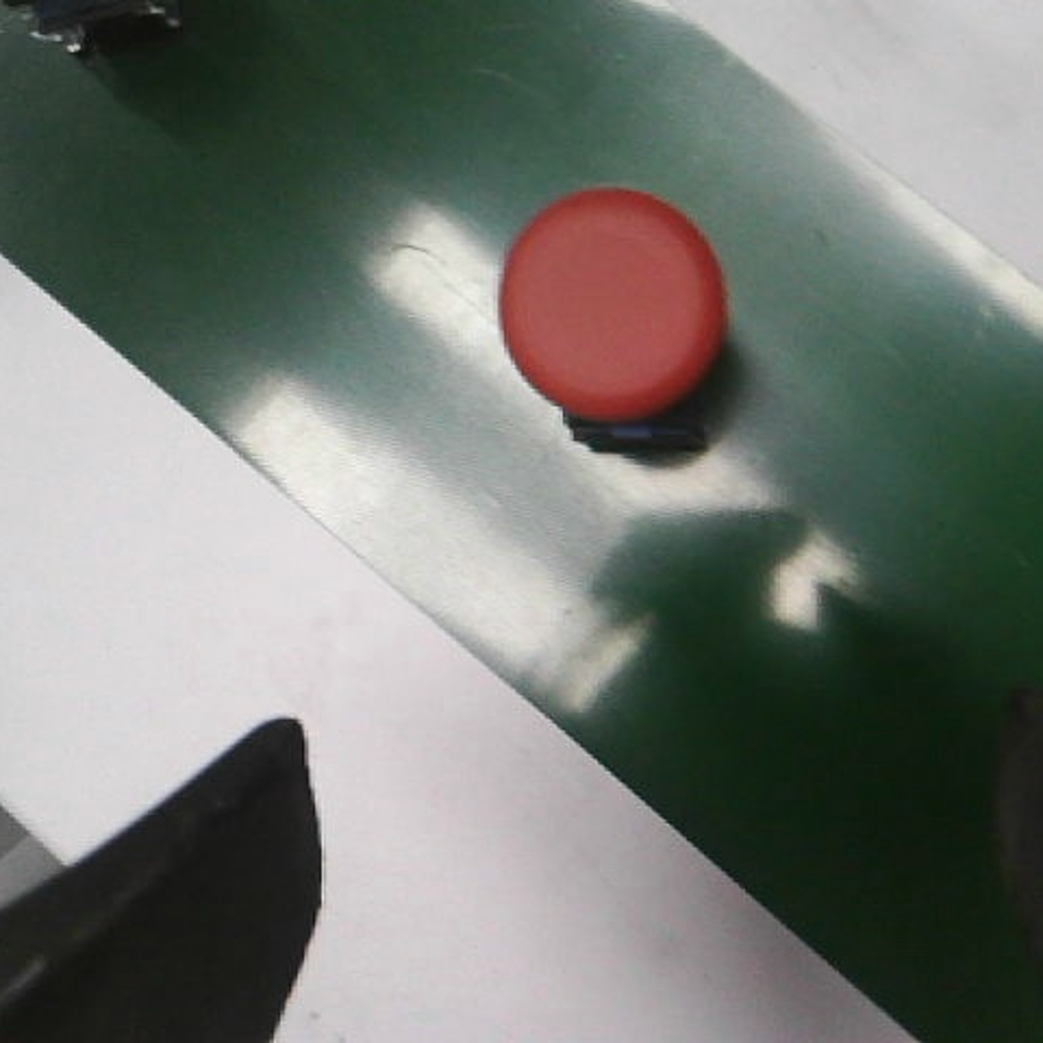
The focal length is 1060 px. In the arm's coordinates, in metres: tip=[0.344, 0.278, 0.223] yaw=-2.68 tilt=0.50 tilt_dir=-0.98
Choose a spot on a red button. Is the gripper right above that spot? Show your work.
Red button: pixel (616, 309)
Where the gripper would land: (700, 714)
Offset right in the image ≈ -0.009 m
Offset up in the image ≈ 0.070 m
Image right, in the arm's axes = (cos(yaw), sin(yaw)) = (cos(-2.68), sin(-2.68)) = (-0.895, -0.445)
Image up, in the arm's axes = (-sin(yaw), cos(yaw)) = (0.445, -0.895)
Move = offset right × image right + offset up × image up = -0.009 × (-0.895, -0.445) + 0.070 × (0.445, -0.895) = (0.039, -0.059) m
Target = tip + move = (0.344, 0.278) + (0.039, -0.059) = (0.383, 0.219) m
Length of the move = √(0.039² + (-0.059)²) = 0.071 m
Lined up (within 0.02 m)? 0.071 ≥ 0.02, so no
